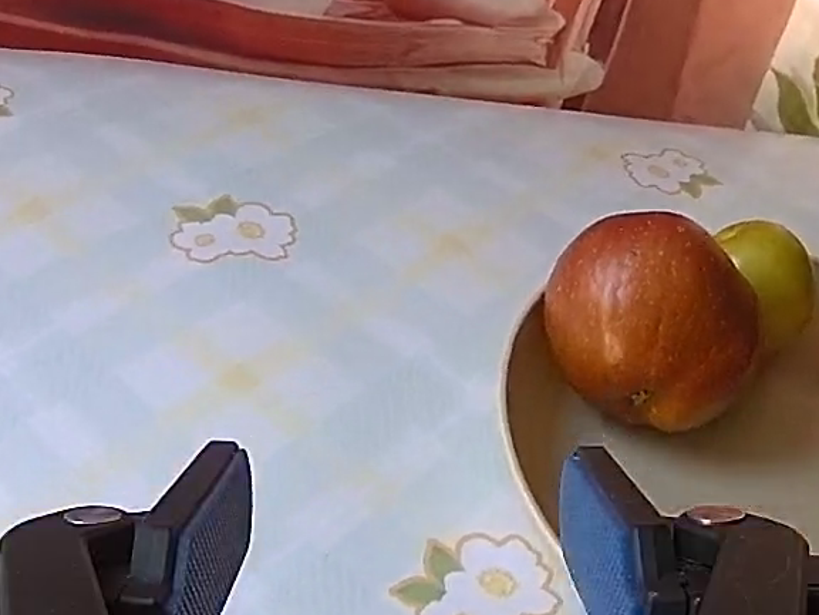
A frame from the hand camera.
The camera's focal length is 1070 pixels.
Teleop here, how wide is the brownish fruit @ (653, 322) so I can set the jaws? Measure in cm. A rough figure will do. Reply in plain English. Around 6 cm, I'd say.
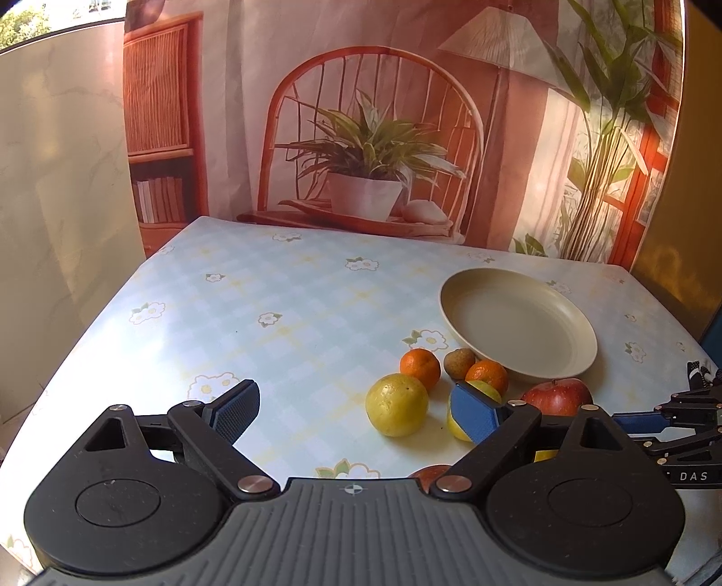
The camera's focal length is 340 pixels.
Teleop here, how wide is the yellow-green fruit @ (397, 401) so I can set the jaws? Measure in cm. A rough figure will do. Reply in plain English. Around 4 cm, I'd say.
